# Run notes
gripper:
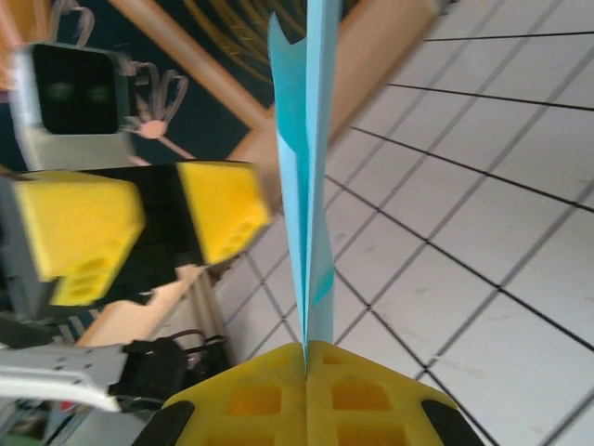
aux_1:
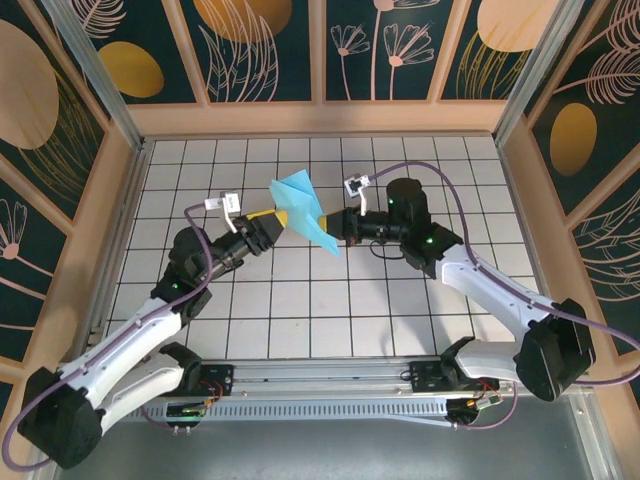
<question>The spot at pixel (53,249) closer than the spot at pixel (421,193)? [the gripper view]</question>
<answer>yes</answer>
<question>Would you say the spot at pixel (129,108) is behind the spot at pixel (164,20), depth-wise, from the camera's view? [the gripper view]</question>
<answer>no</answer>
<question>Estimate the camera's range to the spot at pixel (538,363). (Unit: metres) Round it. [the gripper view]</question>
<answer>0.28 m or so.</answer>
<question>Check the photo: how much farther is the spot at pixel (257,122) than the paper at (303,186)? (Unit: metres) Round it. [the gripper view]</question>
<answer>By about 0.59 m.</answer>
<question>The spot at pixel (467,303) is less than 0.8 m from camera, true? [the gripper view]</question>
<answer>yes</answer>
